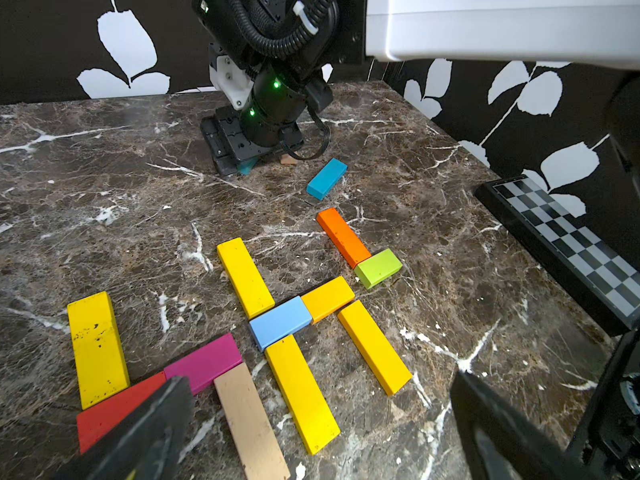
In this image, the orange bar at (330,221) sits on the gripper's right.
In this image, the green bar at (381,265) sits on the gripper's right.
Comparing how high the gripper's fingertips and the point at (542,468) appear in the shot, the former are higher.
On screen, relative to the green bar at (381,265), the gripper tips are lower.
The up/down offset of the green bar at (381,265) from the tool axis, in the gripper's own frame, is 10.8 centimetres down.
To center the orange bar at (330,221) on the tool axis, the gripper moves 1.9 centimetres to the right and 7.0 centimetres down.
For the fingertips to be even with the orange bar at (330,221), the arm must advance 28.5 centimetres.
